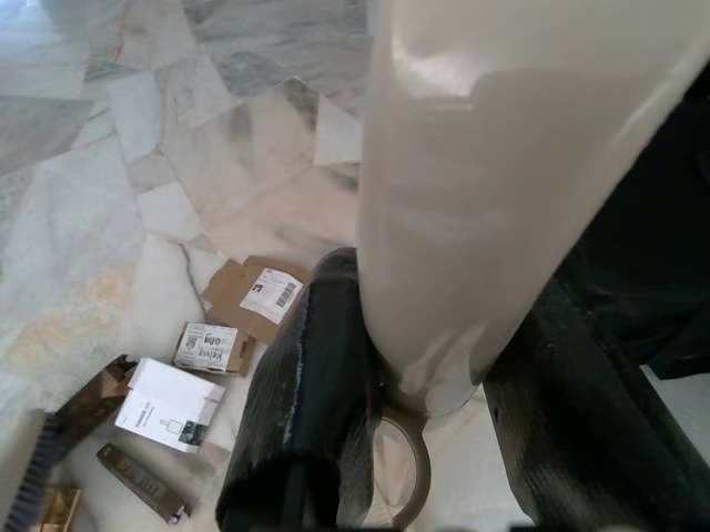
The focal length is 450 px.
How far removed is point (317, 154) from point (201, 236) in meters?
0.331

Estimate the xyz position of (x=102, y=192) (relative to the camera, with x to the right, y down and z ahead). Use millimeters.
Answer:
(-591, -166, 1044)

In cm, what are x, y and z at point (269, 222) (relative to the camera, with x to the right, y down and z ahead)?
(-18.8, -8.9, 97.1)

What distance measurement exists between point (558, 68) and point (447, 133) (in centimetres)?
1.9

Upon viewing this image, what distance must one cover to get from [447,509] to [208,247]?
0.660 meters

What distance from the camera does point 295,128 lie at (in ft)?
3.683

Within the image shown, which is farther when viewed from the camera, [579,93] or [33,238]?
[33,238]

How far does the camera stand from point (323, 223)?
37.84 inches

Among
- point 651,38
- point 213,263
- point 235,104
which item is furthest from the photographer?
point 235,104

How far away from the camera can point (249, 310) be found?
821 millimetres

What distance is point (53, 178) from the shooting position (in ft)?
3.524

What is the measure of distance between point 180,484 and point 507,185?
0.788m

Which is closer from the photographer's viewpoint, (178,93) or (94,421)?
(94,421)

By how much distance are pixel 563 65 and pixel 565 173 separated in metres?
0.018

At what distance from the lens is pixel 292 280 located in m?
0.837

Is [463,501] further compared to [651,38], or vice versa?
[463,501]

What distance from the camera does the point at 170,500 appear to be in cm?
68.6

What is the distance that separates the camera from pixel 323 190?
3.313 ft

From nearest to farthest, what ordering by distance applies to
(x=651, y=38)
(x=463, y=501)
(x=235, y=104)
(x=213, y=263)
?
(x=651, y=38), (x=463, y=501), (x=213, y=263), (x=235, y=104)

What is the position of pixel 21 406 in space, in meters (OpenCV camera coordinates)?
(-0.593, 0.252, 0.797)

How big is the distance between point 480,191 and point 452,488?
73.1 cm

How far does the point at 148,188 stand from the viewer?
1040mm

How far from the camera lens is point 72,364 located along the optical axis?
0.830m
